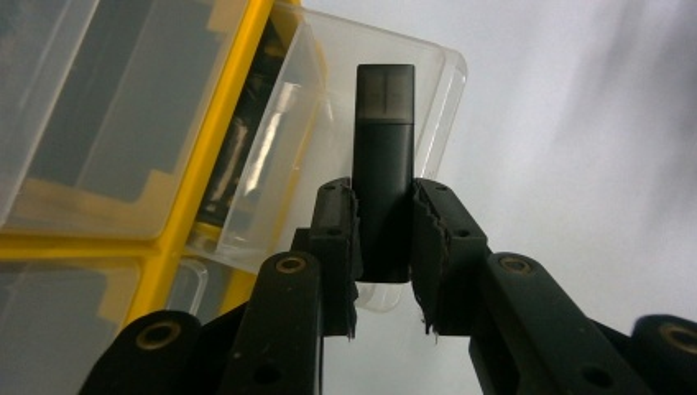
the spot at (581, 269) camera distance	0.23 meters.
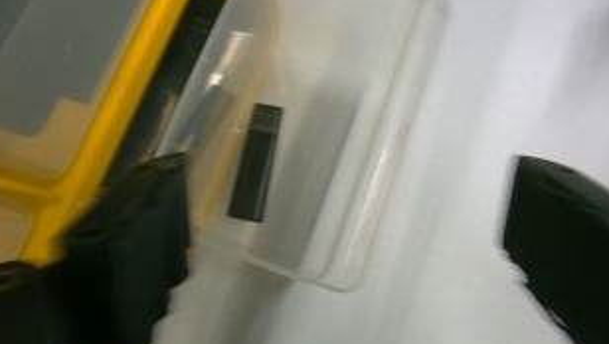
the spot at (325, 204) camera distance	0.24 meters.
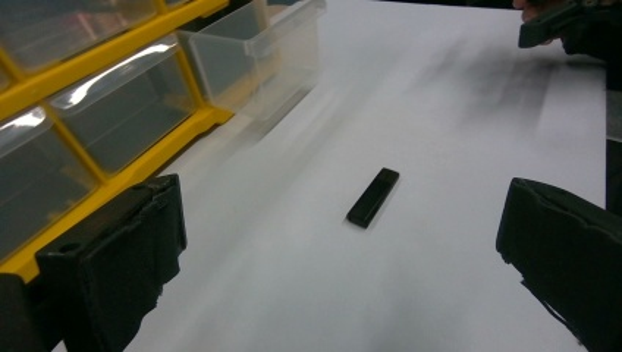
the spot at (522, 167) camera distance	0.27 meters.
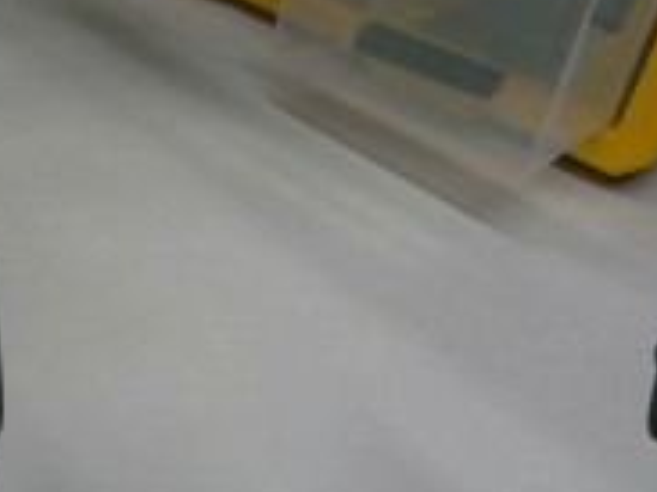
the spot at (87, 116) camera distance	0.30 meters.
